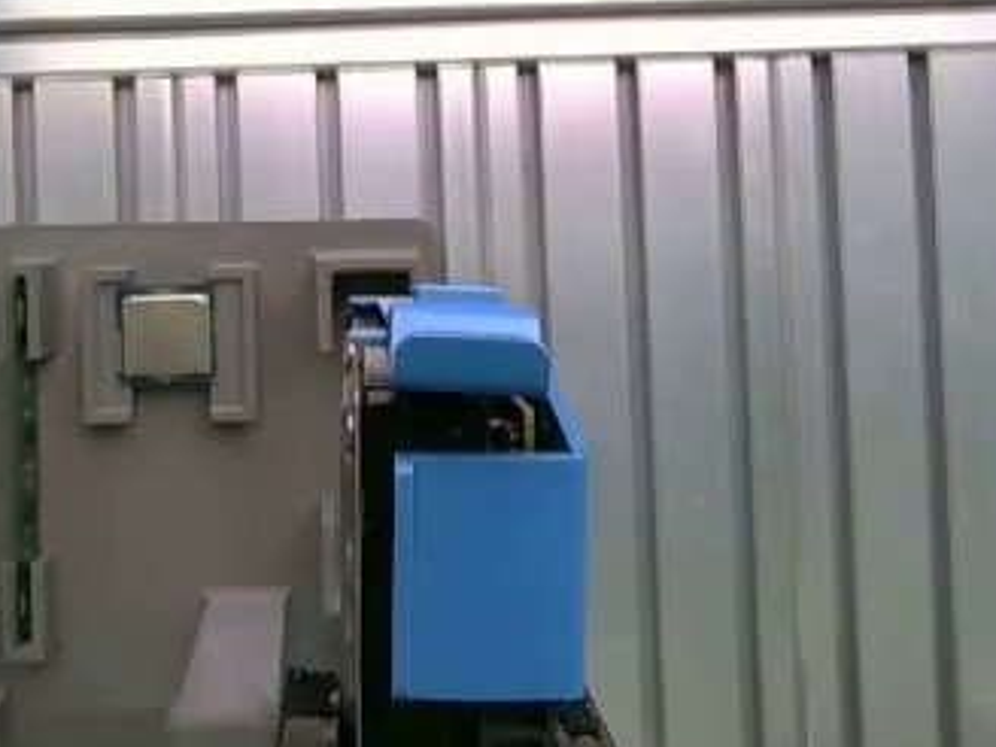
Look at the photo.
> I need the width of the small square chip. Use cm. No need to be exact. Digits only.
3
> What depth would a depth sensor at the camera report for the small square chip, in cm? No need to be exact. Digits only.
45
> Measure the grey fixture plate @ (x=274, y=472) to the small square chip @ (x=171, y=332), straight line. Use cm. No need to be exact. Digits only.
7
